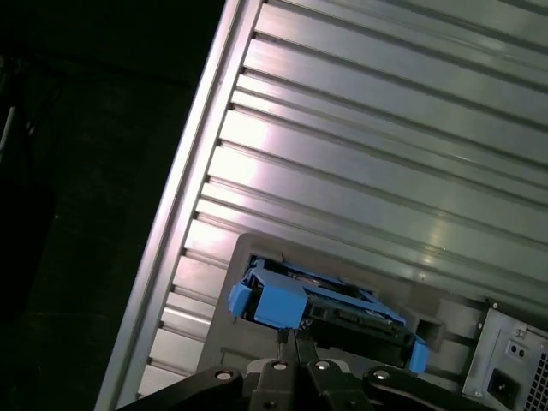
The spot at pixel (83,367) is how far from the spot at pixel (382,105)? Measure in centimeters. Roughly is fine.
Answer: Approximately 126 cm
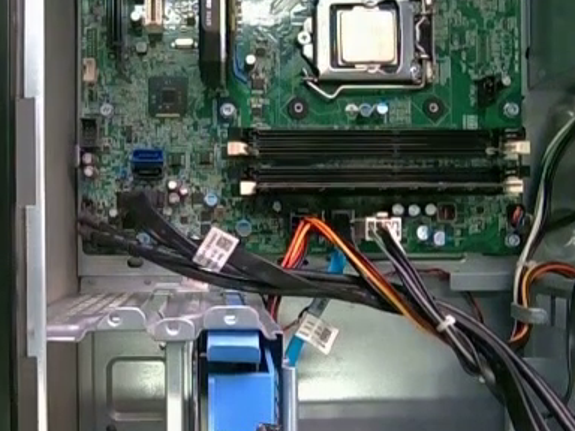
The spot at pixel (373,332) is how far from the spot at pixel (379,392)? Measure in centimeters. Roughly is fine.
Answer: Approximately 3 cm
